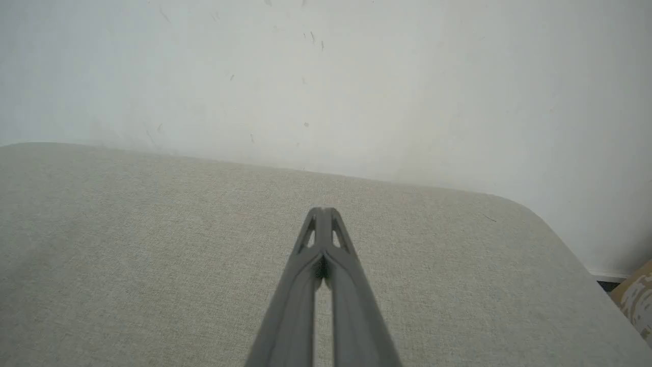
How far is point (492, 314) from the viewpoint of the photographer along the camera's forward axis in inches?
9.53

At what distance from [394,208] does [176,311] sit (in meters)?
0.293

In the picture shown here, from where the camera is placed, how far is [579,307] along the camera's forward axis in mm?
261

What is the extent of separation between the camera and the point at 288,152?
23.23 inches

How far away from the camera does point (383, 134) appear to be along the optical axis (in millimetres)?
534

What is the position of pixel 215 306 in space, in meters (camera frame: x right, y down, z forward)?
(-0.098, 0.111, 0.225)

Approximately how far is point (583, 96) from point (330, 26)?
48.0 centimetres

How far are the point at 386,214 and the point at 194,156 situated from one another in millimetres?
508

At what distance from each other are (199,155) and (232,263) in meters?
0.450

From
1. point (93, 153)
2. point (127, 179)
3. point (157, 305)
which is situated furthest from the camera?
point (93, 153)

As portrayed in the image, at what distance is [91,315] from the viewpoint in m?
0.208

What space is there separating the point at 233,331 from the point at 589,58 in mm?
659

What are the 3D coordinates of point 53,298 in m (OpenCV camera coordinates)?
(-0.246, 0.105, 0.215)

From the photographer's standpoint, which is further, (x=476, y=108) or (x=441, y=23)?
(x=476, y=108)

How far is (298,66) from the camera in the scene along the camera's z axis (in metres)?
0.478

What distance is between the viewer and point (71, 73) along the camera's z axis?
1.788 ft

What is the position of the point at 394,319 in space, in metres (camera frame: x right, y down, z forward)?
(0.064, 0.125, 0.229)

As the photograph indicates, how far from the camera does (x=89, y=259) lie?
0.822 feet

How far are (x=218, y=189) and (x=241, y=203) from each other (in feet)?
0.183

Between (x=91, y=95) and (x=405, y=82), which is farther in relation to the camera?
(x=91, y=95)

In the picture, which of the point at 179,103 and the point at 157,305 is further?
the point at 179,103

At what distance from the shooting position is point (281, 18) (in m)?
0.436

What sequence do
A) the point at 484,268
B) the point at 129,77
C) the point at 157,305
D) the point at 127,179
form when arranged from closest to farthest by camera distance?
the point at 157,305 → the point at 484,268 → the point at 127,179 → the point at 129,77
